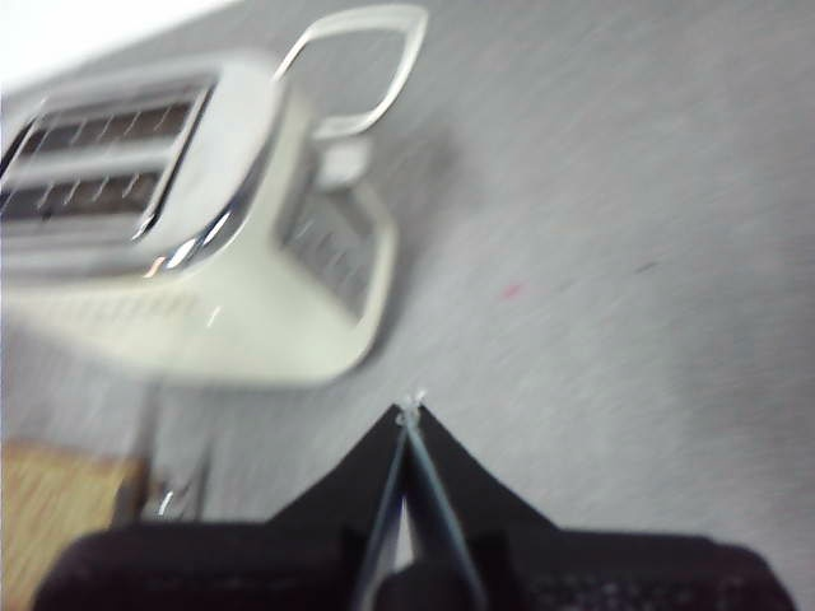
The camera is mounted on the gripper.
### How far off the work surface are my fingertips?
The drop is 22.8 centimetres.

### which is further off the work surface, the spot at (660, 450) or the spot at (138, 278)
It's the spot at (138, 278).

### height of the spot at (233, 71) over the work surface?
Its height is 17.3 centimetres.

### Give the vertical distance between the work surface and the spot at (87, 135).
Its height is 17.2 centimetres.

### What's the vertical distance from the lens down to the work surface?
It's 35.1 centimetres up.

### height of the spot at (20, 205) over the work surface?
Its height is 17.7 centimetres.

